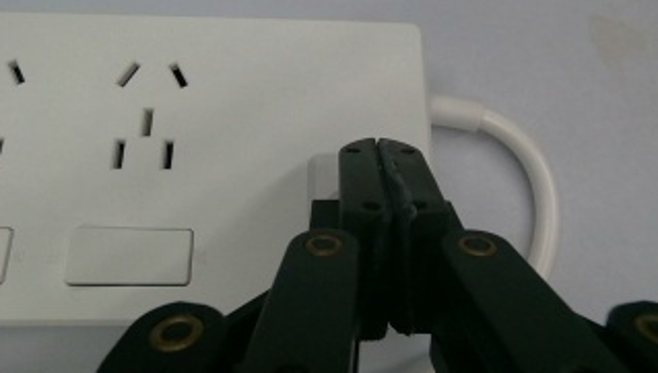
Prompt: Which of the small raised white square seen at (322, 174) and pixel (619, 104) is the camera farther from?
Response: pixel (619, 104)

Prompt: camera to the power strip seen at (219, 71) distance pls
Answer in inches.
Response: 5.0 inches

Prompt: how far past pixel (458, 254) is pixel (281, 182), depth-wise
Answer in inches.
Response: 1.8 inches

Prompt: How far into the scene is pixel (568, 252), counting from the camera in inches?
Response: 5.5 inches

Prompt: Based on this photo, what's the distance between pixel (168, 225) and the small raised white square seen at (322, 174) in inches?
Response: 1.6 inches

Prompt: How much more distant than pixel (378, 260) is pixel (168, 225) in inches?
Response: 1.3 inches

